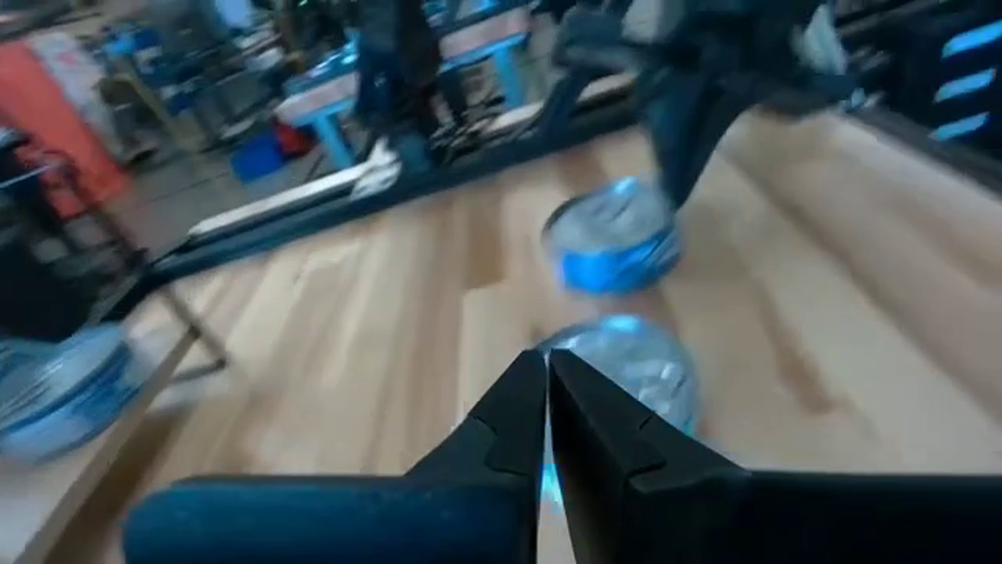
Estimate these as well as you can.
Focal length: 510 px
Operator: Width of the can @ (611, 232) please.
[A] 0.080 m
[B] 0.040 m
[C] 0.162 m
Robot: [A] 0.080 m
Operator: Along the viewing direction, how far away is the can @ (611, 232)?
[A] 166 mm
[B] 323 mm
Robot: [B] 323 mm
